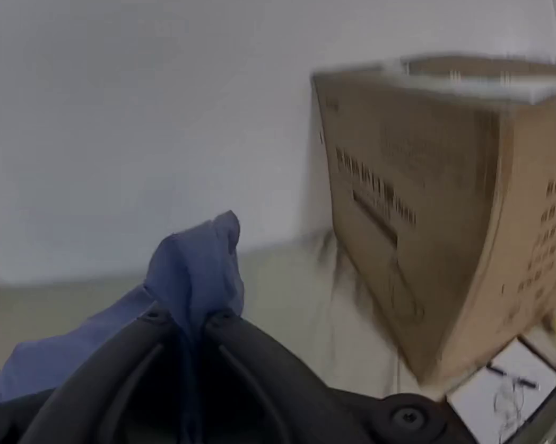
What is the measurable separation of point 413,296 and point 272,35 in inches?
26.79

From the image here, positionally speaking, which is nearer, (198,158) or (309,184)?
(198,158)

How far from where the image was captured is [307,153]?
2.852 feet

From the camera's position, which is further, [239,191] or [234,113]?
[239,191]

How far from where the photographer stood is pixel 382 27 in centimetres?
73.8

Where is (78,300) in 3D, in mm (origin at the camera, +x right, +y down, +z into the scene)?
(-598, 272, 786)

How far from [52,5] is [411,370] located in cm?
120.3

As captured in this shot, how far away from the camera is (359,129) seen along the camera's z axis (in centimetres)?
59.9

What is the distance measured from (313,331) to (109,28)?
892 mm

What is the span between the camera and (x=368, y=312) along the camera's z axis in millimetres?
677

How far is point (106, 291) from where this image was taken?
0.83 m

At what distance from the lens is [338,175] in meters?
0.82

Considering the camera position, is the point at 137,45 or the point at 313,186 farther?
the point at 313,186

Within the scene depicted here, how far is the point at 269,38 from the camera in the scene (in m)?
0.69

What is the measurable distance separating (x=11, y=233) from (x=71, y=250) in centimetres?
24.9

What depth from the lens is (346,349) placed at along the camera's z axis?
0.60m

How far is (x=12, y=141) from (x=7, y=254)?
0.46 m

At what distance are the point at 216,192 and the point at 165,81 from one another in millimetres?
348

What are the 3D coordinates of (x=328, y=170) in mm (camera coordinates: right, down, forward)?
(155, -149, 908)

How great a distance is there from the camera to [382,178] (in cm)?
56.1

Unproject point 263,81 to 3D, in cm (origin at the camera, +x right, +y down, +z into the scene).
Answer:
(-2.4, -36.7, 74.3)
